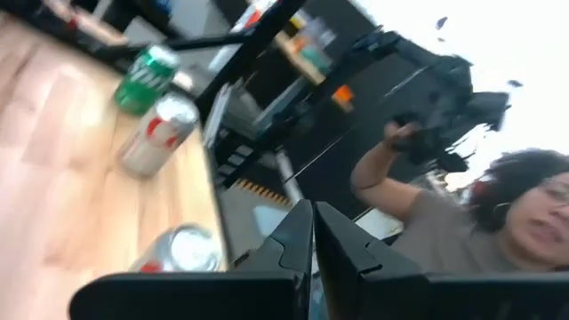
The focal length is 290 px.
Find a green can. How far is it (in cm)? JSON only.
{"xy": [153, 70], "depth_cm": 47.6}
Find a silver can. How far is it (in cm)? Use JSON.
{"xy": [169, 123], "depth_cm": 39.2}
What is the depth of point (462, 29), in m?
3.098
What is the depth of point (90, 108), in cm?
45.7
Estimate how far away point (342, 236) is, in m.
0.075
